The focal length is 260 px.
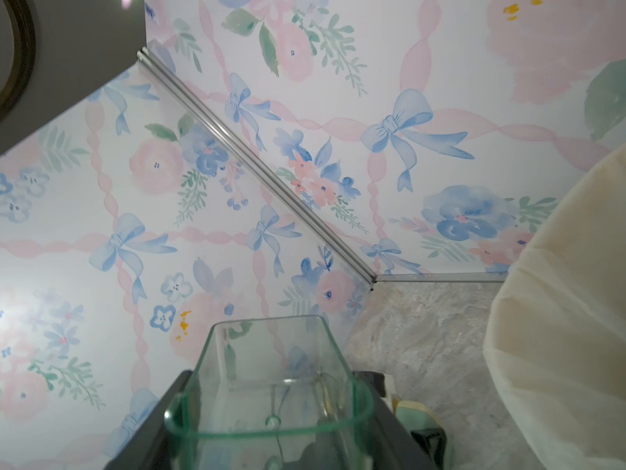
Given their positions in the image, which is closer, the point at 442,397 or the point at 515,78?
the point at 515,78

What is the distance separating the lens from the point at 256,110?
65.7cm

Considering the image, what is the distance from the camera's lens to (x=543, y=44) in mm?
336

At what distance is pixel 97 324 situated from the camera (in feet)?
1.80

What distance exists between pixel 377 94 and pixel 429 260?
422 mm

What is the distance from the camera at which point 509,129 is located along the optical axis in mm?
414

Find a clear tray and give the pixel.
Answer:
[271,390]

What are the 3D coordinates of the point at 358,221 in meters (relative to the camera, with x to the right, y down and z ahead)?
(0.121, -0.037, 0.770)

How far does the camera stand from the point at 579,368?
18.7 centimetres

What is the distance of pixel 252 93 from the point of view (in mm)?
618

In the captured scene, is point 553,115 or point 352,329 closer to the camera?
point 553,115

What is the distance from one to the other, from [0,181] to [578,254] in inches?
36.82

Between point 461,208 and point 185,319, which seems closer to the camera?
point 461,208

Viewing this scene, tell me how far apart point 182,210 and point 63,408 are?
0.49 meters

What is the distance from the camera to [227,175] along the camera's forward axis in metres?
0.76

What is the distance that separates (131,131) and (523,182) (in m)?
0.85

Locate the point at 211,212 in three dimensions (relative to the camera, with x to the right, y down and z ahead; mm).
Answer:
(-296, -59, 724)

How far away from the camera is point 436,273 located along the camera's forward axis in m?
0.74
